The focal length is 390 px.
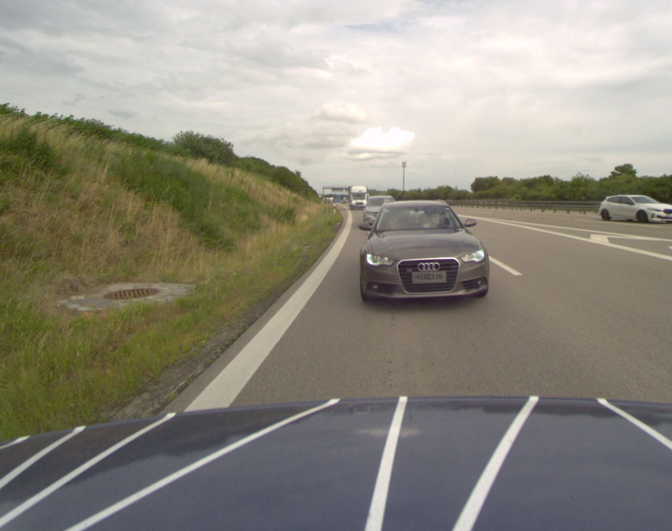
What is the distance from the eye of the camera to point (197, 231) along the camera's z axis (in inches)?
578

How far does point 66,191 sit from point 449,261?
1087cm

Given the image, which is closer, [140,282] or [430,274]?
[430,274]

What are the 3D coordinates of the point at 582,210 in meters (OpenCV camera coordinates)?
(15.10, -3.21, 21.12)

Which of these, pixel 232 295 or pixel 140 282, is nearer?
pixel 232 295

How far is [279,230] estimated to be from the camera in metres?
21.9

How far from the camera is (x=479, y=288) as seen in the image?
506cm

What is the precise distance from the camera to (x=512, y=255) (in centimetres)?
977

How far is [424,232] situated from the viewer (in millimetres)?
7299

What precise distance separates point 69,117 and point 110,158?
13.5m

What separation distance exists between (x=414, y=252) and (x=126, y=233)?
30.5ft

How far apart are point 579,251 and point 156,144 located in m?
36.3

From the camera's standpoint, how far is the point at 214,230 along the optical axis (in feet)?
46.9

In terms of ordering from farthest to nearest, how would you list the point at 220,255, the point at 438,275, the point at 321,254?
the point at 220,255, the point at 321,254, the point at 438,275

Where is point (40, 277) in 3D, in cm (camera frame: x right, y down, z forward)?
(-504, 11, 796)

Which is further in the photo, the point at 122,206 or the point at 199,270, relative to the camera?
the point at 122,206

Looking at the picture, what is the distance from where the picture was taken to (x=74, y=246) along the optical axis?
946 centimetres

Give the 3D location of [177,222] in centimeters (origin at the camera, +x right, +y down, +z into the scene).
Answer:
(-527, -161, 1452)

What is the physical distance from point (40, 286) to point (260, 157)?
7432 cm

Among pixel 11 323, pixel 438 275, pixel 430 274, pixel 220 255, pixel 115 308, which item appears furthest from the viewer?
pixel 220 255

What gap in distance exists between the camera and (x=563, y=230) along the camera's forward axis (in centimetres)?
1517

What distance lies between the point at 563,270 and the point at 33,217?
38.1ft

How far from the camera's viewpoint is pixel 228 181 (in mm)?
28942
